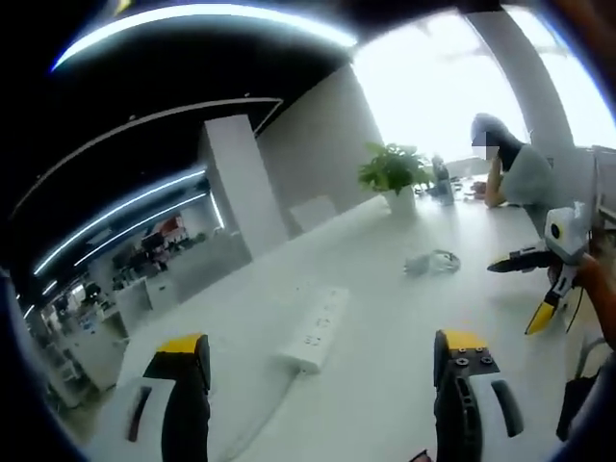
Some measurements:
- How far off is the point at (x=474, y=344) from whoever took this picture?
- about 7 cm
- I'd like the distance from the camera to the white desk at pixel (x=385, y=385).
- about 20 cm
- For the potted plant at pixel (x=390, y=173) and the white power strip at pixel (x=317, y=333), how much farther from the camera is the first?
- about 52 cm
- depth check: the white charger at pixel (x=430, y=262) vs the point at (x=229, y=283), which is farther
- the point at (x=229, y=283)
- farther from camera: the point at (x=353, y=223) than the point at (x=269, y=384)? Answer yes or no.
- yes
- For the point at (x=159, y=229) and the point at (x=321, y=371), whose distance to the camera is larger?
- the point at (x=159, y=229)
